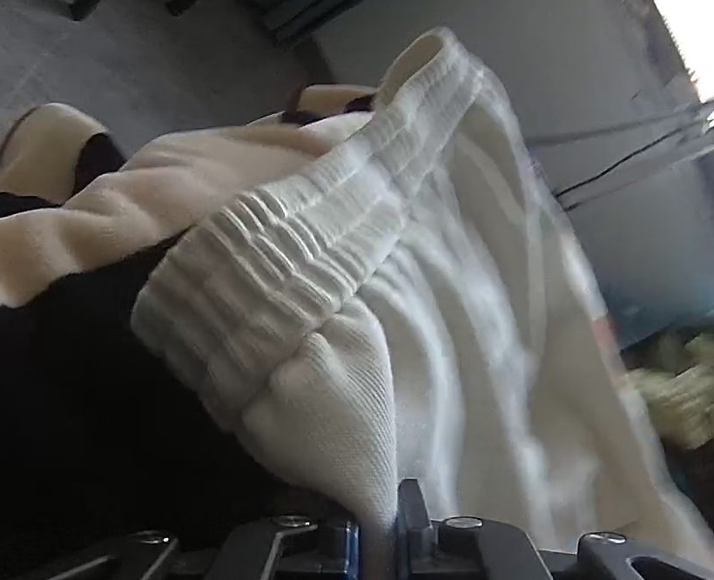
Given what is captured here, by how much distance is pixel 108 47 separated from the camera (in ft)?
4.037

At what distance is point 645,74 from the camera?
1512 millimetres

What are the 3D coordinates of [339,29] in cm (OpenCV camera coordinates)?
(-5.7, -76.9, 180.3)

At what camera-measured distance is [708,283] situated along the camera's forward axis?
1.594 meters

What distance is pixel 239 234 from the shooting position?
0.594 feet

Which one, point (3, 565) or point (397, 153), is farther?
point (397, 153)

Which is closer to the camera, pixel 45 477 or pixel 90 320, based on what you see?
pixel 45 477

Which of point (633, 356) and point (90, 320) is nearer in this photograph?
point (90, 320)

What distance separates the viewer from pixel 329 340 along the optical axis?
0.581ft

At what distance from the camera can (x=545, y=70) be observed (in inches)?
63.38

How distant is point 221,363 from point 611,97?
1.647m

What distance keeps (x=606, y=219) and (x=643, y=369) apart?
0.420 metres

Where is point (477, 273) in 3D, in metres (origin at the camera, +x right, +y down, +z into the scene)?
(0.065, -0.009, 0.348)

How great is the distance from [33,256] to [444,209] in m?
0.221

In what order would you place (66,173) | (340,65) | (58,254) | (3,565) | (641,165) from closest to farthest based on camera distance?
(3,565), (58,254), (66,173), (641,165), (340,65)

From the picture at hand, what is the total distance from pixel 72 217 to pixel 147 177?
0.039 m

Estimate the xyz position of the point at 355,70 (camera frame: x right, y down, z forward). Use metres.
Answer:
(-0.007, -0.643, 1.822)

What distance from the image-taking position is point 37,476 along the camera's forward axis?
0.144 metres

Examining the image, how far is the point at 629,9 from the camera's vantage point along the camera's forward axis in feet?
4.956

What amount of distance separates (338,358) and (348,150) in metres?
0.132

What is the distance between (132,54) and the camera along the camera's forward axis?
128.9 centimetres

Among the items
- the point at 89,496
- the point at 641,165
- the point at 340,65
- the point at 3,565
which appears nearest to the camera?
the point at 3,565
